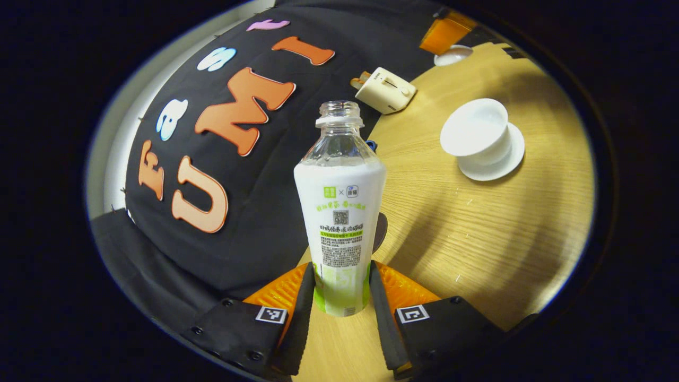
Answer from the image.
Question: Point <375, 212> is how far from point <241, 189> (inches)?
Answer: 22.6 in

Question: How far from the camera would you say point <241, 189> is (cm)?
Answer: 54.0 cm

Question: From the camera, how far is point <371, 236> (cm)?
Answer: 11.1 cm

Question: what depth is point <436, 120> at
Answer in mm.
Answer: 282 mm

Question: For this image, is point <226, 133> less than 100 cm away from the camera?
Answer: yes

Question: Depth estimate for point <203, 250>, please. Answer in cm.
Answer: 53.4 cm

